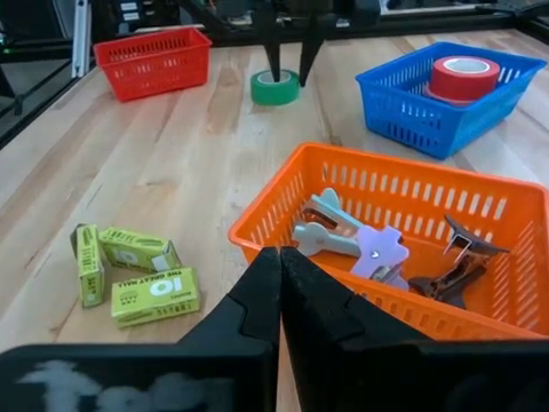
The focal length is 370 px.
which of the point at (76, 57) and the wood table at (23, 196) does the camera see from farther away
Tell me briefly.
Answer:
The point at (76, 57), by depth.
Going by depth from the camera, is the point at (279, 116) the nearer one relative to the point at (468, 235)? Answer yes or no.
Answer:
no
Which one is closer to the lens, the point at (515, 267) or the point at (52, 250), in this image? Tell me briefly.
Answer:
The point at (515, 267) is nearer.
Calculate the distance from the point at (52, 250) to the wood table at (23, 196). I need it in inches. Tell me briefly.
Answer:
My estimate is 3.8 inches.
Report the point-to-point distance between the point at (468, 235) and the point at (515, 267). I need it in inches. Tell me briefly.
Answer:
I'd say 1.1 inches.
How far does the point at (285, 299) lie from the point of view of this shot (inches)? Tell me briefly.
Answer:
It's 3.7 inches away.
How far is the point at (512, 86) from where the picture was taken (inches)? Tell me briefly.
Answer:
Its depth is about 14.0 inches.
